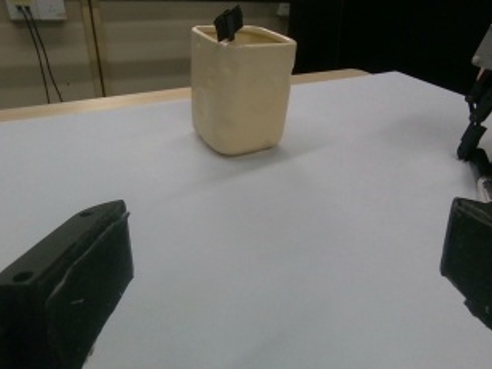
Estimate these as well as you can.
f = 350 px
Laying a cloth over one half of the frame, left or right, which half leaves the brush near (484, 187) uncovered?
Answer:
left
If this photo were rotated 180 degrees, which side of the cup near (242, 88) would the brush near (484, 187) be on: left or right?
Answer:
left
